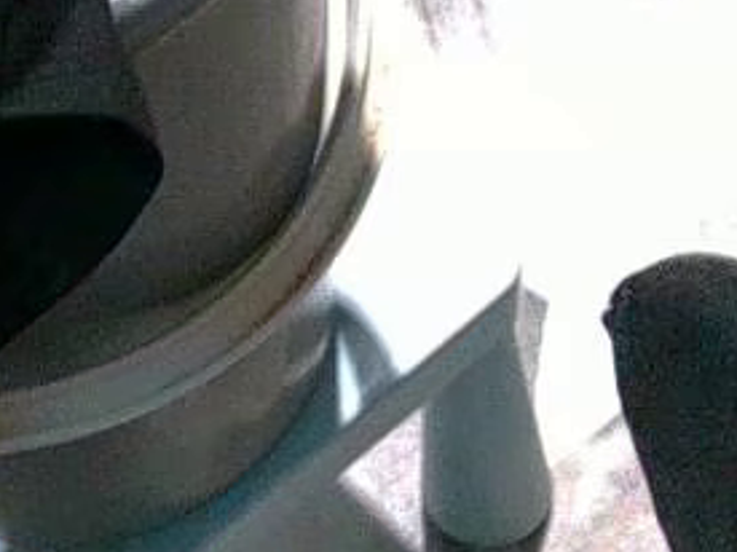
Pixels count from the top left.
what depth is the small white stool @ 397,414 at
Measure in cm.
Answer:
51.4 cm
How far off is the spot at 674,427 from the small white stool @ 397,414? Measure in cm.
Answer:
42.0 cm
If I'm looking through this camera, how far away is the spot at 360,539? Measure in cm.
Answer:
72.2 cm
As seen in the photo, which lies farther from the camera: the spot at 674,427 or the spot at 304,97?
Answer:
The spot at 304,97
